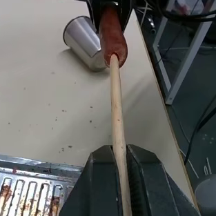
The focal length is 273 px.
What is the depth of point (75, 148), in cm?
30.0
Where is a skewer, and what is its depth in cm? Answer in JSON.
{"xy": [115, 108], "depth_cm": 10.9}
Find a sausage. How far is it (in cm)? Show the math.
Position in the image: (113, 35)
Opposite edges: (100, 39), (123, 33)
Size in the image = sqrt((123 - 100)^2 + (39 - 33)^2) = 24 px
True size ≈ 1.4 cm
Distance = focal length * true size / size in the image = 273 * 1.4 / 24 = 15.9 cm
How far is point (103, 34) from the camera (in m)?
0.16
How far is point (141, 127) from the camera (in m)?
0.35
